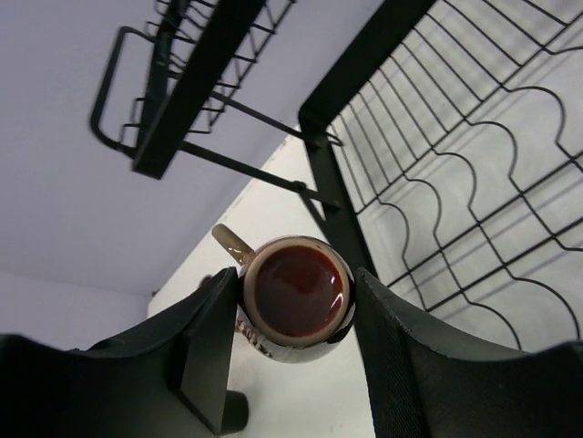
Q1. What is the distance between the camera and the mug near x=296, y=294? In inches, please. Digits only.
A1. 5.4

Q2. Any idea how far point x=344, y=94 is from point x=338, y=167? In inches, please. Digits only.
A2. 3.6

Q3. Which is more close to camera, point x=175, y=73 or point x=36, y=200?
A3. point x=175, y=73

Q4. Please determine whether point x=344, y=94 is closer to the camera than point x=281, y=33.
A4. yep

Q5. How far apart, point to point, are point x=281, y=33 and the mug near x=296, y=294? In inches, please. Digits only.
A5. 18.7

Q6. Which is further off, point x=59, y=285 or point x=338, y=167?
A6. point x=59, y=285

